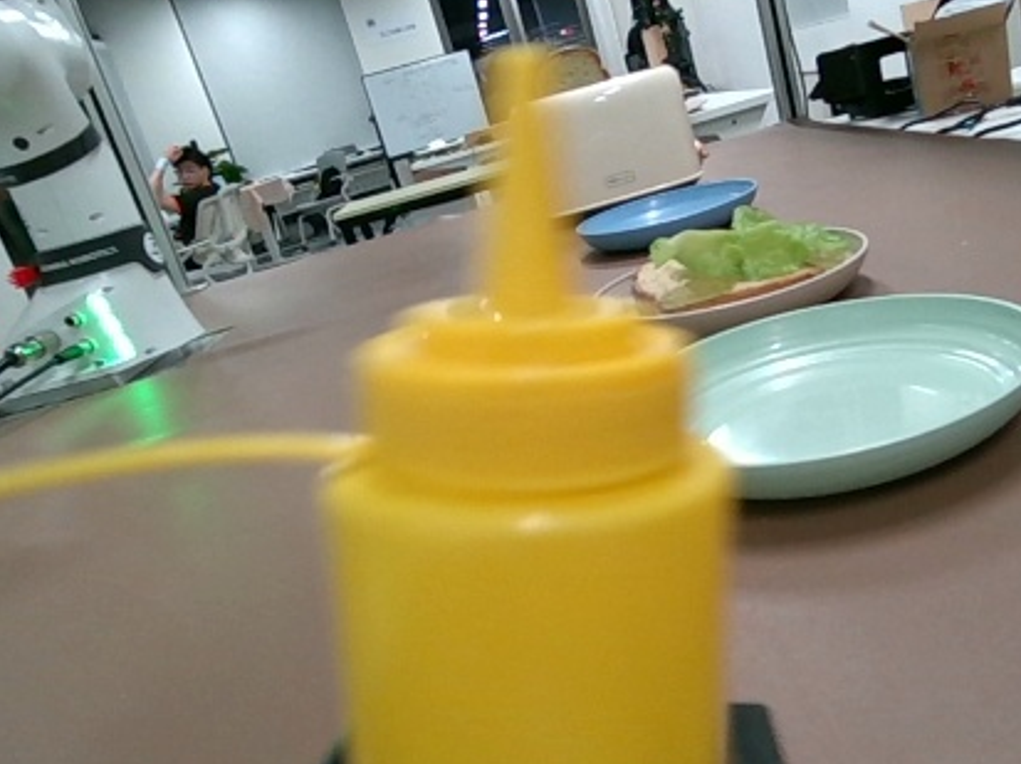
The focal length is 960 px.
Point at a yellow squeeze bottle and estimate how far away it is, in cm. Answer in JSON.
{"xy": [532, 515], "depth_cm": 9.9}
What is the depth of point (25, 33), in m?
0.938
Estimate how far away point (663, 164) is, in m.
1.251
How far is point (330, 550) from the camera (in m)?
0.451
